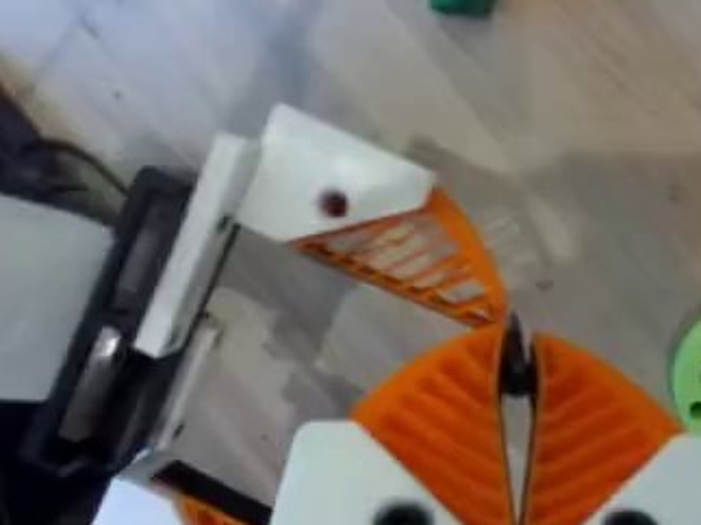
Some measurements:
> What's the spatial distance between the point at x=452, y=220 and the point at x=16, y=387?
(A) 135 millimeters
(B) 280 millimeters
(A) 135 millimeters
> i need the depth for the point at x=452, y=220
(A) 51 millimeters
(B) 150 millimeters
(C) 87 millimeters
(D) 256 millimeters
(D) 256 millimeters
> What is the true 3D distance from the point at x=641, y=48 to the point at x=313, y=142?
(A) 217 millimeters
(B) 106 millimeters
(C) 52 millimeters
(A) 217 millimeters
> Range to the point at x=16, y=387?
(A) 64 millimeters
(B) 466 millimeters
(C) 124 millimeters
(D) 241 millimeters
(D) 241 millimeters
